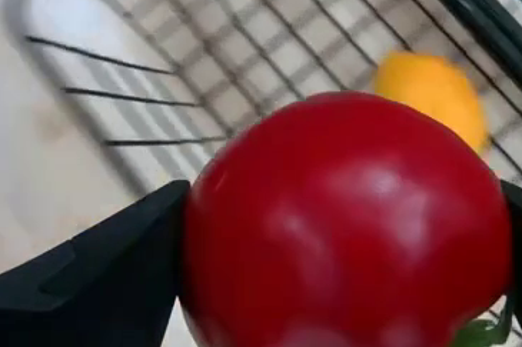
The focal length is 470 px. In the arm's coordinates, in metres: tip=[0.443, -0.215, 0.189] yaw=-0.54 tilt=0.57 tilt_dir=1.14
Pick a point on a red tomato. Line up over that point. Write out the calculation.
Red tomato: at (346, 239)
Where the gripper would land: (347, 204)
Error right in the image ≈ -0.001 m
Error up in the image ≈ -0.006 m
Image right, in the arm's axes = (cos(yaw), sin(yaw)) = (cos(-0.54), sin(-0.54)) = (0.858, -0.514)
Image up, in the arm's axes = (-sin(yaw), cos(yaw)) = (0.514, 0.858)
Move = error right × image right + error up × image up = -0.001 × (0.858, -0.514) + (-0.006) × (0.514, 0.858) = (-0.004, -0.005) m
Target = tip + move = (0.443, -0.215) + (-0.004, -0.005) = (0.439, -0.220) m
Length of the move = √((-0.004)² + (-0.005)²) = 0.006 m
Already lined up (within 0.02 m)? 0.006 < 0.02, so yes
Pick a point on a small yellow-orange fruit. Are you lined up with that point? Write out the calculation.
Small yellow-orange fruit: at (429, 99)
Where the gripper would land: (347, 204)
Error right in the image ≈ 0.048 m
Error up in the image ≈ 0.060 m
Image right, in the arm's axes = (cos(yaw), sin(yaw)) = (cos(-0.54), sin(-0.54)) = (0.858, -0.514)
Image up, in the arm's axes = (-sin(yaw), cos(yaw)) = (0.514, 0.858)
Move = error right × image right + error up × image up = 0.048 × (0.858, -0.514) + 0.060 × (0.514, 0.858) = (0.072, 0.027) m
Target = tip + move = (0.443, -0.215) + (0.072, 0.027) = (0.515, -0.188) m
Length of the move = √(0.072² + 0.027²) = 0.077 m
Lined up (within 0.02 m)? 0.077 ≥ 0.02, so no
